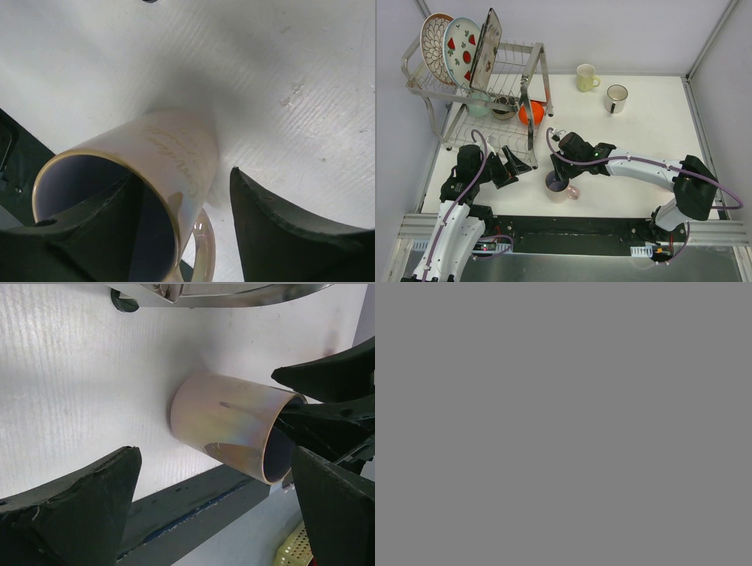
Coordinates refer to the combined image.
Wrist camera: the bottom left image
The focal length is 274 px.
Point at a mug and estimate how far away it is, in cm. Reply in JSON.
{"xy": [230, 424], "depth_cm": 23.3}
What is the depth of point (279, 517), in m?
0.65
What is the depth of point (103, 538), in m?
0.10
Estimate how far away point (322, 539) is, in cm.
10.5
